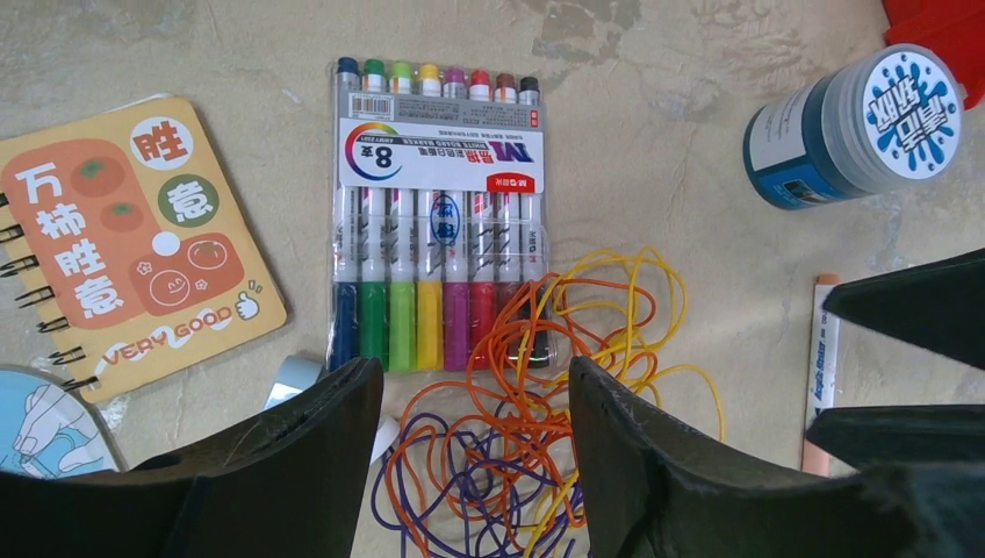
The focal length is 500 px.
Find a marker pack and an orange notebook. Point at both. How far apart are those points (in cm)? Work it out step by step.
Marker pack: at (439, 188), depth ≈ 22.4 cm
Orange notebook: at (138, 264), depth ≈ 19.6 cm
Difference across the image ≈ 12.1 cm
Depth difference = 22.4 - 19.6 = 2.8 cm
Total distance = sqrt(difference across the image^2 + depth difference^2) = sqrt(12.1^2 + 2.8^2) = 12.4 cm
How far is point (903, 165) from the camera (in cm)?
22.1
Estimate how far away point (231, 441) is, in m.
0.083
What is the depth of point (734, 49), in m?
0.283
